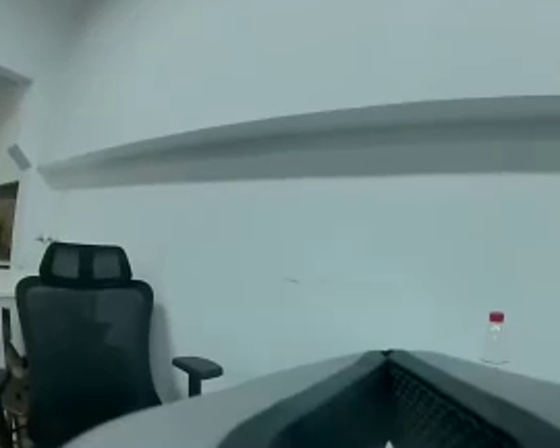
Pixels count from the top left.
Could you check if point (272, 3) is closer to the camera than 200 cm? yes
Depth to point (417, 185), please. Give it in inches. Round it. 33 in
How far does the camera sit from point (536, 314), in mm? 623 mm
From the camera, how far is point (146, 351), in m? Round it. 1.19 m
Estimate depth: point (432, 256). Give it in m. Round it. 0.80 m
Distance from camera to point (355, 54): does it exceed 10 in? yes
